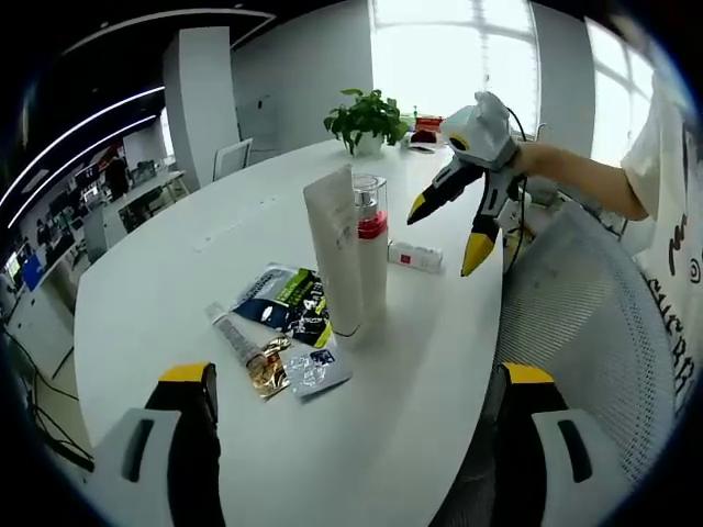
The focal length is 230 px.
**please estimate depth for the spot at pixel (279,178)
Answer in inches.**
31.8in.

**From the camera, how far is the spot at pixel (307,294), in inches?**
12.3in.

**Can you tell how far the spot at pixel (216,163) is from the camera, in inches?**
37.1in.

